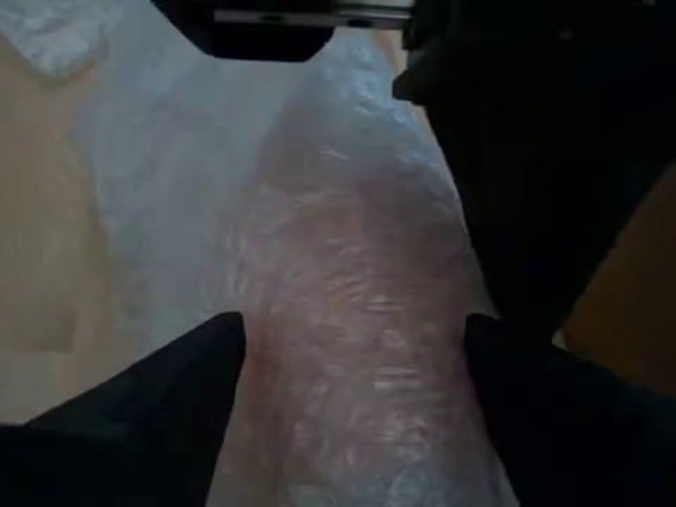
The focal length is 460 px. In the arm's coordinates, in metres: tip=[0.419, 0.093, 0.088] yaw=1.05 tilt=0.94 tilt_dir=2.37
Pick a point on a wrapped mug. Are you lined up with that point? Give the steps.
Wrapped mug: pixel (345, 295)
Spot straight below the gripper: (346, 334)
Offset right in the image ≈ 0.000 m
Offset up in the image ≈ 0.010 m
Image right, in the arm's axes = (cos(yaw), sin(yaw)) = (cos(1.05), sin(1.05)) = (0.498, 0.867)
Image up, in the arm's axes = (-sin(yaw), cos(yaw)) = (-0.867, 0.498)
Move = offset right × image right + offset up × image up = 0.000 × (0.498, 0.867) + 0.010 × (-0.867, 0.498) = (-0.009, 0.005) m
New position = tip + move = (0.419, 0.093) + (-0.009, 0.005) = (0.410, 0.098) m
Length of the move = √((-0.009)² + 0.005²) = 0.010 m
Lined up (within 0.02 m)? 0.010 < 0.02, so yes
